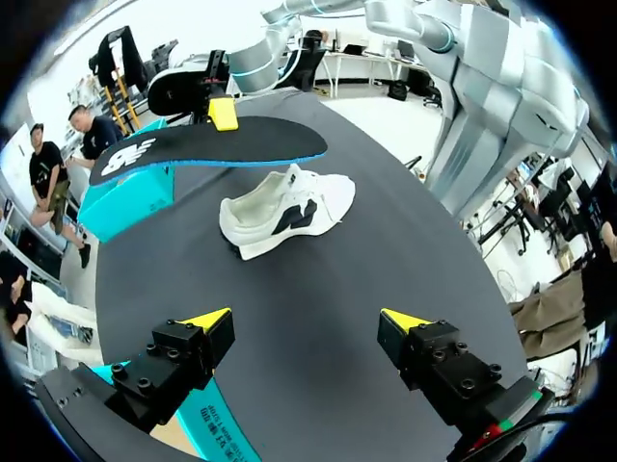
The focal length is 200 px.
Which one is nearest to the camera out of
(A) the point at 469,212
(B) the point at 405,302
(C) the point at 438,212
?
(B) the point at 405,302

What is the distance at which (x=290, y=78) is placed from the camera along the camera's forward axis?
5.766 feet

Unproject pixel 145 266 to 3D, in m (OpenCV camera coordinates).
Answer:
(-0.380, 0.071, 0.364)

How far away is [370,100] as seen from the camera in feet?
8.61

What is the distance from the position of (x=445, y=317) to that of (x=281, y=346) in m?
0.32

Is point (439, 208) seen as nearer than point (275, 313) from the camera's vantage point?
No

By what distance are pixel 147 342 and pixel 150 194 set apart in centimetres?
34.9

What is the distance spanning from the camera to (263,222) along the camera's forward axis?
0.34 meters

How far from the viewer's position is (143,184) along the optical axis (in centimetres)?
36.0

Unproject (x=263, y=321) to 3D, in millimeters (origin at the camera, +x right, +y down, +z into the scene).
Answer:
(-74, 148, 323)

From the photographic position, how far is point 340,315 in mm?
331

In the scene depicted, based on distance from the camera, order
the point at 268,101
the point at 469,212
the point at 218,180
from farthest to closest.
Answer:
1. the point at 268,101
2. the point at 469,212
3. the point at 218,180

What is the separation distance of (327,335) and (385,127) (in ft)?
8.27

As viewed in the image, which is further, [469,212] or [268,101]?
[268,101]

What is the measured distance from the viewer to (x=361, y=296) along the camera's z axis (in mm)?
348

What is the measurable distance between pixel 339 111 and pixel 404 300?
2656 mm

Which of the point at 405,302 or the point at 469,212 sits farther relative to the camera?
the point at 469,212

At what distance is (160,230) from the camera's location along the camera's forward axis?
16.33 inches

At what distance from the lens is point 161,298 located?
1.077 feet

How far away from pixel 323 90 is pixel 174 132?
3.51 metres

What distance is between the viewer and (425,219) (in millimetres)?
440

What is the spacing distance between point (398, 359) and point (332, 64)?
377.0 centimetres

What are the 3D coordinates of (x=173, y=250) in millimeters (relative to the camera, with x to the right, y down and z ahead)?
(-301, 33, 387)
